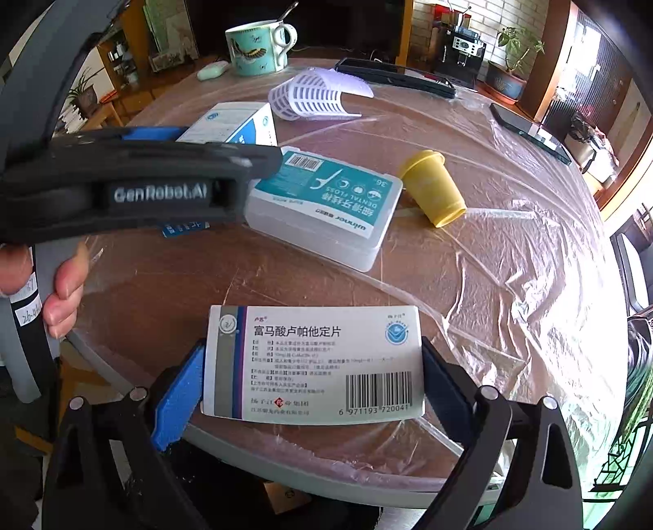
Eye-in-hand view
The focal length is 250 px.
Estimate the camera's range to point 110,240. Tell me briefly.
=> 6.0 inches from the camera.
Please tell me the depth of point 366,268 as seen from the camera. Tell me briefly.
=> Estimated at 5.2 inches.
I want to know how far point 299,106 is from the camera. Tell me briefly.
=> 6.4 inches.
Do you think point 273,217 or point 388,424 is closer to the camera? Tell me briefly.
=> Looks like point 388,424.
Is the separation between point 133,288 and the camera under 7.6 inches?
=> Yes.
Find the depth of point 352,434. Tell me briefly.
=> Estimated at 3.9 inches.
